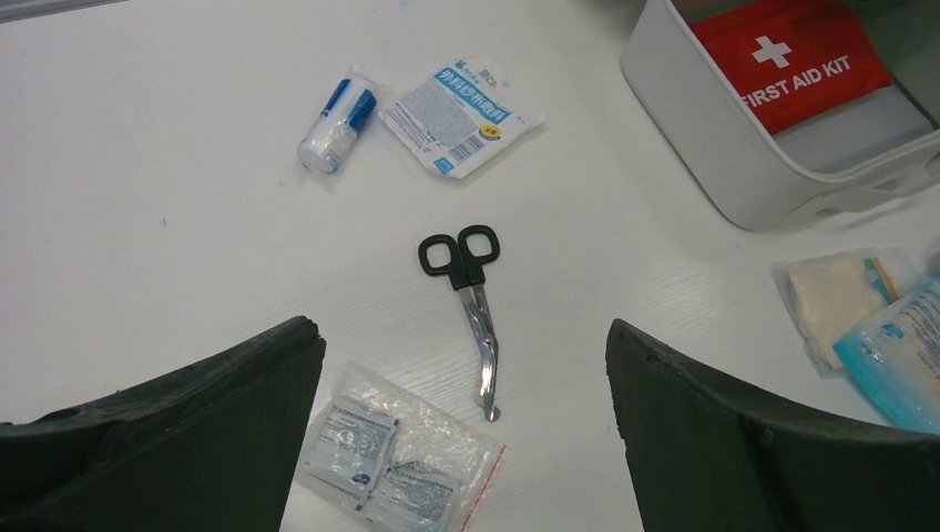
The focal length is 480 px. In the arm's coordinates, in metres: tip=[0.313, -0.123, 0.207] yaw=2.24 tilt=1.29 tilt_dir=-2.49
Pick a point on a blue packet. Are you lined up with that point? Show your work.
Blue packet: at (889, 349)
Where the gripper would land if lowered straight down: (453, 405)
Gap right in the picture ≈ 0.322 m
Gap up in the picture ≈ 0.043 m
Picture right, in the arm's axes = (cos(yaw), sin(yaw)) = (cos(2.24), sin(2.24)) = (-0.620, 0.784)
Picture up, in the arm's axes = (-sin(yaw), cos(yaw)) = (-0.784, -0.620)
Move = gap right × picture right + gap up × picture up = 0.322 × (-0.620, 0.784) + 0.043 × (-0.784, -0.620) = (-0.233, 0.226) m
Target = tip + move = (0.313, -0.123) + (-0.233, 0.226) = (0.080, 0.103) m
Length of the move = √((-0.233)² + 0.226²) = 0.325 m
Lined up (within 0.02 m)? 0.325 ≥ 0.02, so no
